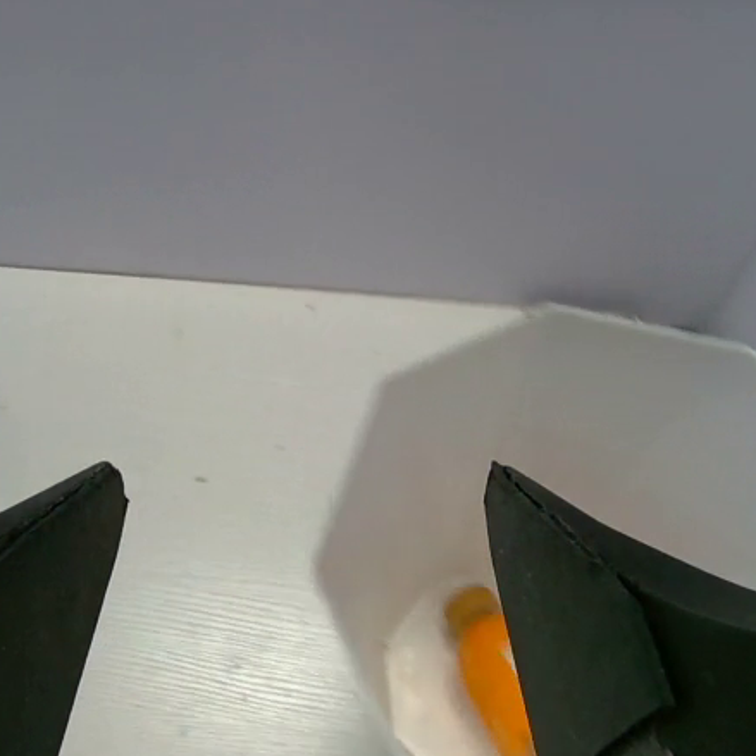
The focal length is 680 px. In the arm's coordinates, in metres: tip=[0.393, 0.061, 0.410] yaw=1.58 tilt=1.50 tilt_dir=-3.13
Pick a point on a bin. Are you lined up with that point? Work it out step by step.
Bin: pixel (608, 431)
Spot straight below the gripper: (343, 751)
Offset right in the picture ≈ 0.141 m
Offset up in the picture ≈ 0.116 m
Picture right, in the arm's axes = (cos(yaw), sin(yaw)) = (cos(1.58), sin(1.58)) = (-0.009, 1.000)
Picture up, in the arm's axes = (-sin(yaw), cos(yaw)) = (-1.000, -0.009)
Move = offset right × picture right + offset up × picture up = 0.141 × (-0.009, 1.000) + 0.116 × (-1.000, -0.009) = (-0.117, 0.140) m
Goal = tip + move = (0.393, 0.061) + (-0.117, 0.140) = (0.276, 0.201) m
Distance to move = √((-0.117)² + 0.140²) = 0.182 m
Lined up (within 0.02 m)? 0.182 ≥ 0.02, so no
